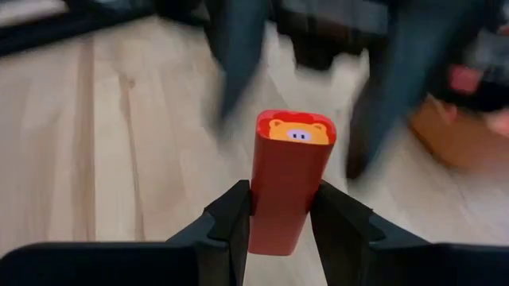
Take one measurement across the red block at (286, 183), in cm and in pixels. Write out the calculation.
True size ≈ 2.3 cm
Opposite edges: (251, 180), (318, 186)
Apparent size = sqrt((318 - 251)^2 + (186 - 180)^2) = 67 px
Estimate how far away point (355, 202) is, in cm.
8.1
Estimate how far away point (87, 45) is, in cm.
41.7
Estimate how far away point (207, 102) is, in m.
0.327
